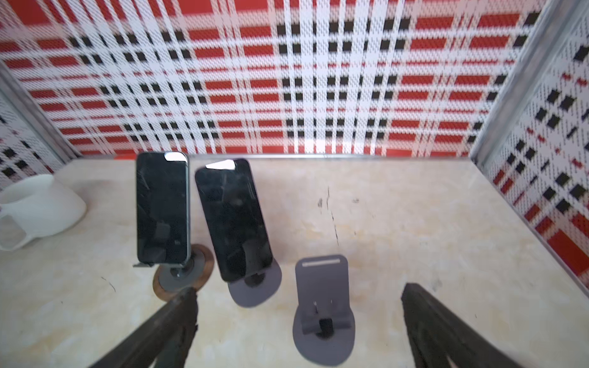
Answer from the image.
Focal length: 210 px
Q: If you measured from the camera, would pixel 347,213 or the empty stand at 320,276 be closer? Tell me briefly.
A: The empty stand at 320,276 is closer.
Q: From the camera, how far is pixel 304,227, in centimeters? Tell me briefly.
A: About 41.7 cm from the camera.
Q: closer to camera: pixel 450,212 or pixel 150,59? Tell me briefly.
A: Pixel 450,212, it seems.
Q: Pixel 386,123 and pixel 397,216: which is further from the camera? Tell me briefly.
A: That's pixel 386,123.
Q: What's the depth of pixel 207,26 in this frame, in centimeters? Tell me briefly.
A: Somewhere near 46.0 cm.
